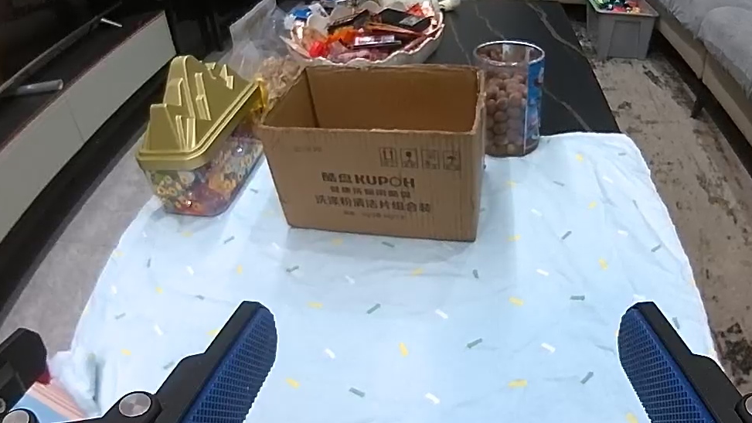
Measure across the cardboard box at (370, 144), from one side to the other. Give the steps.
Actual span ≈ 20.6 cm
Opposite edges: (370, 68), (370, 233)
Span in pixels = 233 - 68 = 165 px
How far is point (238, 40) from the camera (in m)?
0.749
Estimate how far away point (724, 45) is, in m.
1.145
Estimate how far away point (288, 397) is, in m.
0.389
